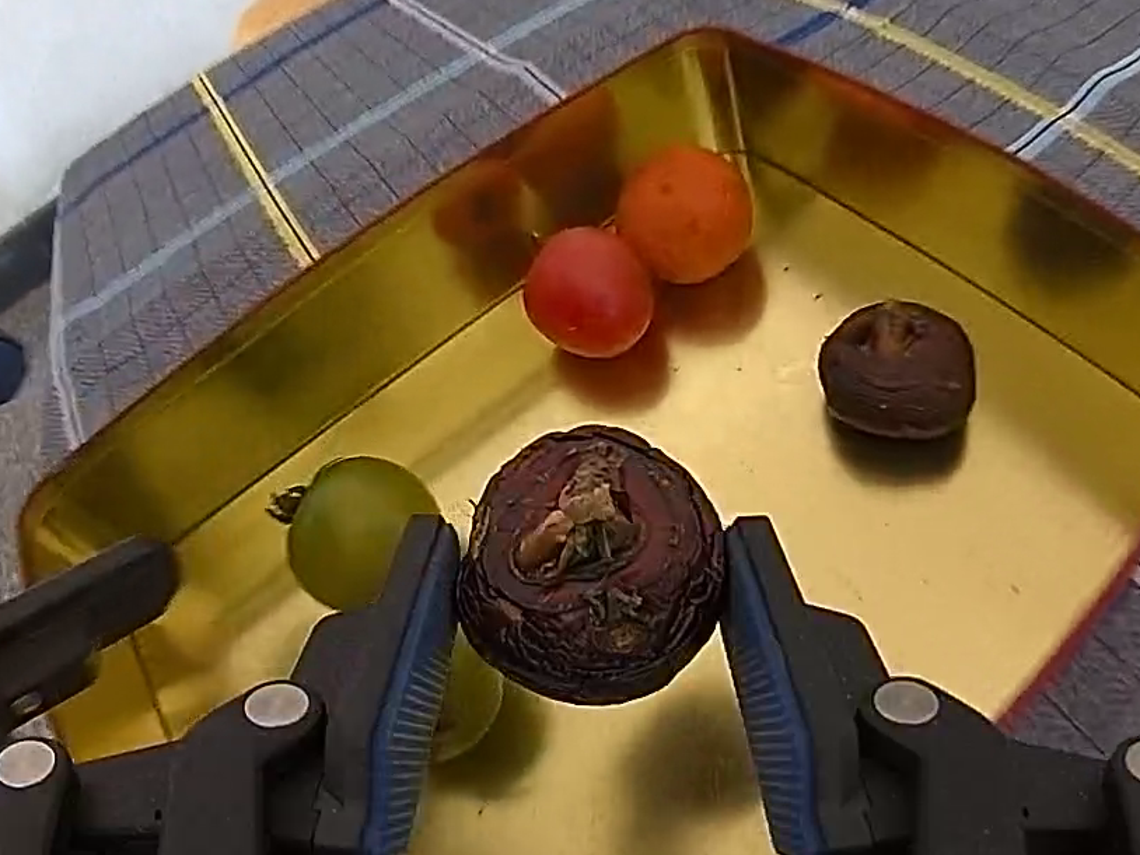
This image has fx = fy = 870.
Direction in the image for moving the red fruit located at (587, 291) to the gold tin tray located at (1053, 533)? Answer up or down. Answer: Down
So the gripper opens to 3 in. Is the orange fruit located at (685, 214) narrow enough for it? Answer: Yes
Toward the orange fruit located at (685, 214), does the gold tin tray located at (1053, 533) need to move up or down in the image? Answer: Up
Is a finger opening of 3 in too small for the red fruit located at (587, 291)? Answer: No
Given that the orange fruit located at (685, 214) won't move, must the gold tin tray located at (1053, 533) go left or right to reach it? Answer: Left
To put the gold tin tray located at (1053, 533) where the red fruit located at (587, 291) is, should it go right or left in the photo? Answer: Left
